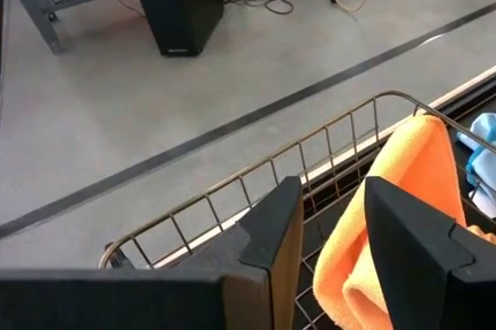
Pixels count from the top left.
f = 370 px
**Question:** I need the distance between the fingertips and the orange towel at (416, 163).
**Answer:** Around 20.9cm.

